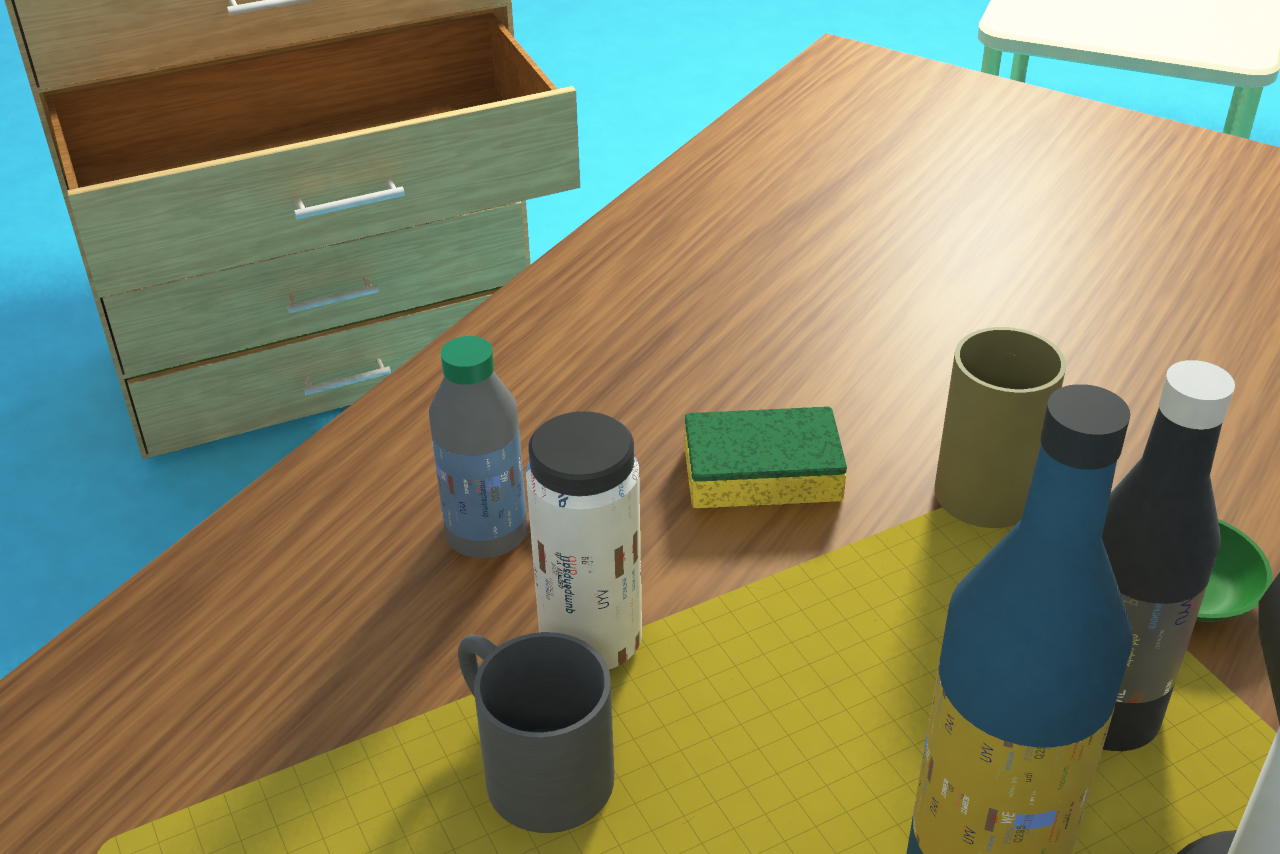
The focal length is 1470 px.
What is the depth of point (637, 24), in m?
3.358
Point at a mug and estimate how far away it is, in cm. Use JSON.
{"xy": [542, 700], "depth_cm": 79.7}
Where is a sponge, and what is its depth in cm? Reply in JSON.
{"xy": [764, 457], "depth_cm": 94.7}
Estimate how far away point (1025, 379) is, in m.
0.931
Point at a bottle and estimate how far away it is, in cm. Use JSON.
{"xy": [477, 453], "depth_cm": 86.8}
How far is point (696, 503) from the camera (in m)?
0.949
